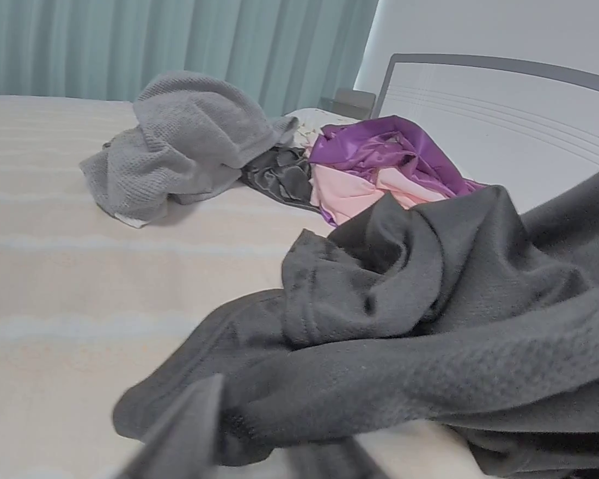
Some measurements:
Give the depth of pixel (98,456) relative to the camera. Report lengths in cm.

Estimated at 6.8 cm.

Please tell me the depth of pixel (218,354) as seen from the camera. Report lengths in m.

About 0.111 m from the camera.

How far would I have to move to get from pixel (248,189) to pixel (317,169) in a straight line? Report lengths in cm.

Around 8.9 cm.

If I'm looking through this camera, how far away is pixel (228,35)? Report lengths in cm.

113.8 cm.

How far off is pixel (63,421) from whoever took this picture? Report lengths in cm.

Roughly 7.2 cm.

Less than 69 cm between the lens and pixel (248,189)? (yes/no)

Yes.

